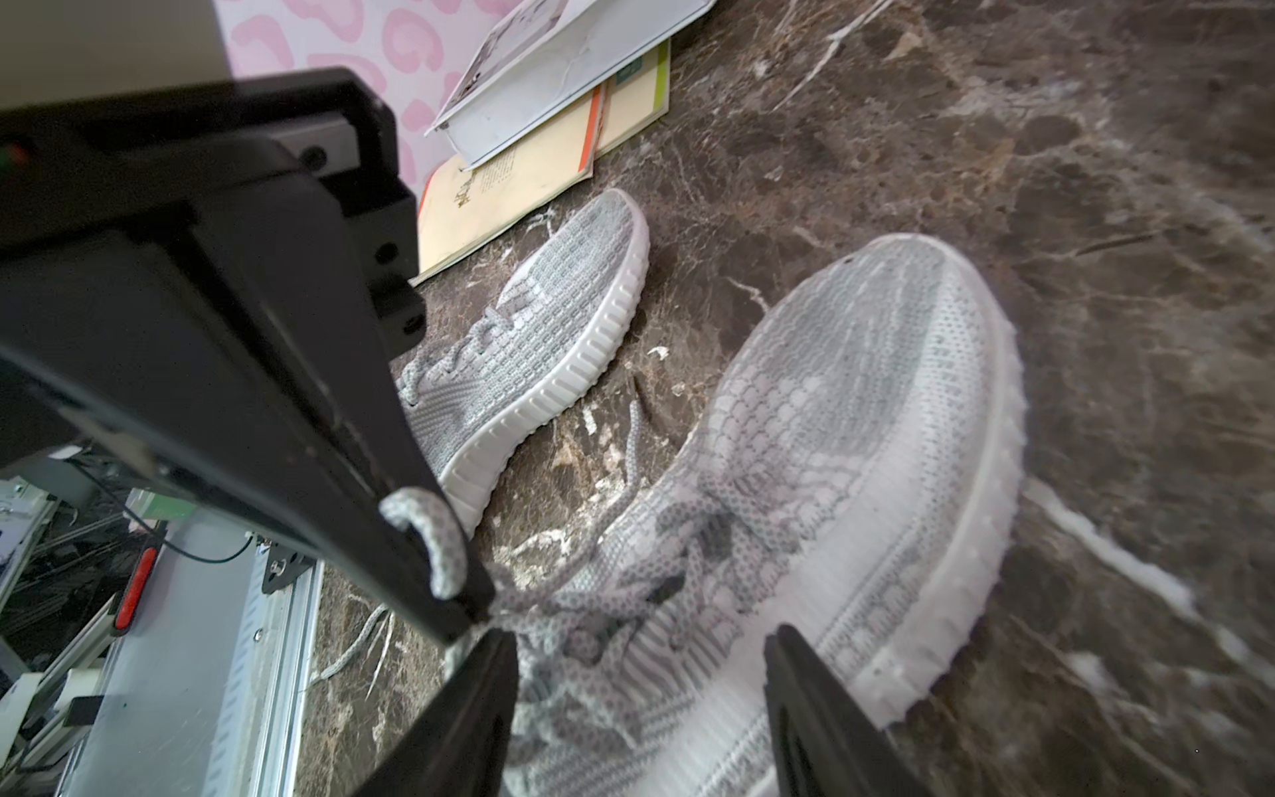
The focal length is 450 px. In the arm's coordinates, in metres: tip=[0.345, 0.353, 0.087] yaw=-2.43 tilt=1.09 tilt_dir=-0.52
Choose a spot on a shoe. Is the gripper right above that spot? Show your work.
Shoe: pixel (515, 372)
Going straight down, the gripper lands at: (689, 658)
Gap right in the picture ≈ -0.098 m
Gap up in the picture ≈ 0.123 m
Picture right, in the arm's axes = (cos(yaw), sin(yaw)) = (cos(-2.43), sin(-2.43)) = (-0.757, -0.653)
Picture up, in the arm's axes = (-sin(yaw), cos(yaw)) = (0.653, -0.757)
Move = gap right * picture right + gap up * picture up = -0.098 * (-0.757, -0.653) + 0.123 * (0.653, -0.757) = (0.155, -0.029) m
Target = tip + move = (0.345, 0.353) + (0.155, -0.029) = (0.500, 0.324) m
Length of the move = sqrt(0.155^2 + (-0.029)^2) = 0.158 m
Lined up (within 0.02 m)? 0.158 >= 0.02, so no
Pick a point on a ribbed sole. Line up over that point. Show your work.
Ribbed sole: pixel (471, 474)
Going straight down, the gripper lands at: (689, 658)
Gap right in the picture ≈ -0.139 m
Gap up in the picture ≈ 0.084 m
Picture right, in the arm's axes = (cos(yaw), sin(yaw)) = (cos(-2.43), sin(-2.43)) = (-0.757, -0.653)
Picture up, in the arm's axes = (-sin(yaw), cos(yaw)) = (0.653, -0.757)
Move = gap right * picture right + gap up * picture up = -0.139 * (-0.757, -0.653) + 0.084 * (0.653, -0.757) = (0.160, 0.027) m
Target = tip + move = (0.345, 0.353) + (0.160, 0.027) = (0.505, 0.380) m
Length of the move = sqrt(0.160^2 + 0.027^2) = 0.162 m
Lined up before moving (within 0.02 m)? 0.162 >= 0.02, so no
